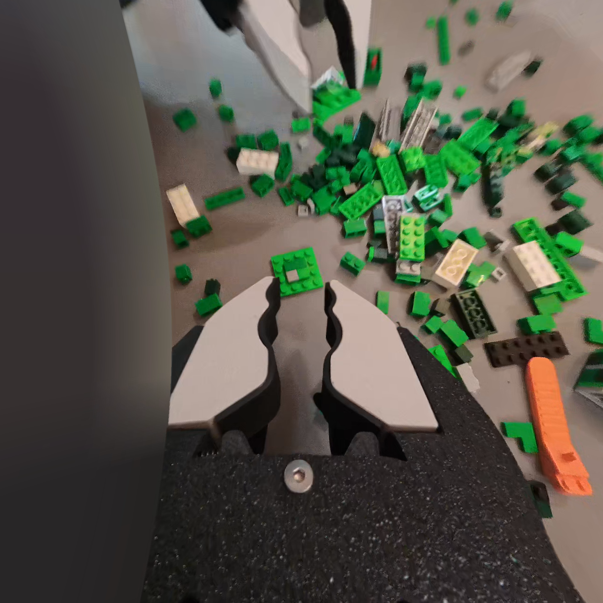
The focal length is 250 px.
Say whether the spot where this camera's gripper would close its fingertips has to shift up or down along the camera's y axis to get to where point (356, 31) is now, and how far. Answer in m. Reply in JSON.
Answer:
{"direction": "up", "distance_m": 0.145}

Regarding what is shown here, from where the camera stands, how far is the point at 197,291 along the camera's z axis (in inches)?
7.39

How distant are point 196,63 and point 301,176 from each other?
7.35 inches

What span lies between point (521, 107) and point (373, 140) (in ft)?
0.43

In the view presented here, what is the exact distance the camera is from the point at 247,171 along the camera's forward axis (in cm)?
21.4

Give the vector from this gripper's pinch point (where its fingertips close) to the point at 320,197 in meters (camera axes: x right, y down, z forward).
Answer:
(0.014, -0.073, 0.056)

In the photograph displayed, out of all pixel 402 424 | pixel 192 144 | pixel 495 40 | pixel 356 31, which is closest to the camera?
pixel 402 424

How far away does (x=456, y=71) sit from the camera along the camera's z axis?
9.72 inches

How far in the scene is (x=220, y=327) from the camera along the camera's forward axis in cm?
9.3

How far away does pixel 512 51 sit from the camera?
0.25m

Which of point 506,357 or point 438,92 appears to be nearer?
point 506,357

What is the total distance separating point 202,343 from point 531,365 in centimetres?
19.6

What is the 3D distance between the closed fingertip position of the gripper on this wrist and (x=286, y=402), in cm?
7.9

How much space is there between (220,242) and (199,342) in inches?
5.19

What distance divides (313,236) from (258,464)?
0.561 feet

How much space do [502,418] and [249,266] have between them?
19.6 centimetres

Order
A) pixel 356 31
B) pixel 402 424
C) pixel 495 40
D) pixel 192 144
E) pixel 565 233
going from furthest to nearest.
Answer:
pixel 495 40, pixel 192 144, pixel 565 233, pixel 356 31, pixel 402 424

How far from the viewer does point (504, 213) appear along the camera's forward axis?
200 mm

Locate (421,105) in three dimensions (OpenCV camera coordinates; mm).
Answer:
(100, -163, 211)

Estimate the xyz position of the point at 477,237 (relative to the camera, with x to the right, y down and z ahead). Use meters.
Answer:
(0.129, -0.047, 0.185)

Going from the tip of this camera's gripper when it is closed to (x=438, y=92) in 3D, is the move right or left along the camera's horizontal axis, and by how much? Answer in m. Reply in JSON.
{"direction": "right", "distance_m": 0.125}

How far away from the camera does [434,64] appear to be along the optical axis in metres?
0.25

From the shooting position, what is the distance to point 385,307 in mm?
177

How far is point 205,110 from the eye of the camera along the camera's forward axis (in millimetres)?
241

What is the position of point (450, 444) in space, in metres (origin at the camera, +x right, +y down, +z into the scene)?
(0.035, 0.033, 0.059)

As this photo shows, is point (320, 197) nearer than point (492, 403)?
No

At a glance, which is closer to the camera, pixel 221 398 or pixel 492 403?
pixel 221 398
